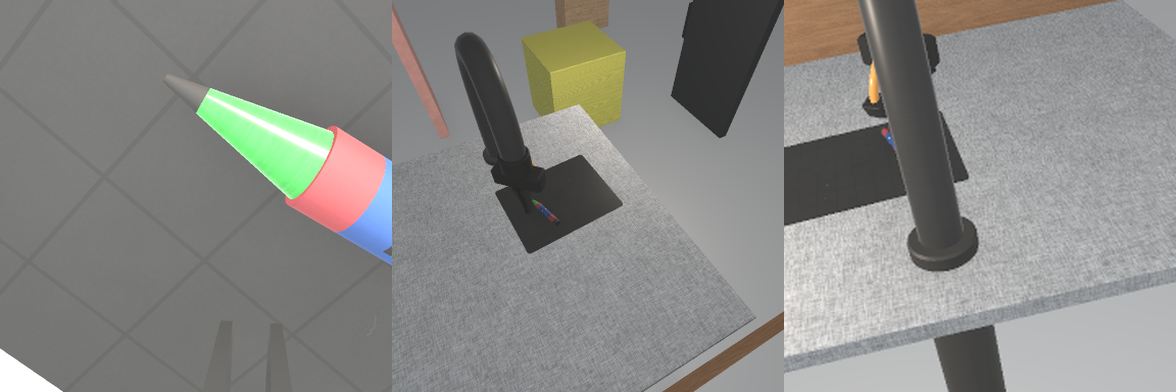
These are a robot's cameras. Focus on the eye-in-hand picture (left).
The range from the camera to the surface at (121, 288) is 0.112 m.
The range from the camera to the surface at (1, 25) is 0.094 m.
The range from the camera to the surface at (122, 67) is 0.093 m.
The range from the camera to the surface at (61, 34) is 0.093 m.
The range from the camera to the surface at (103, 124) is 0.098 m.
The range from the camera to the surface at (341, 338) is 0.110 m.
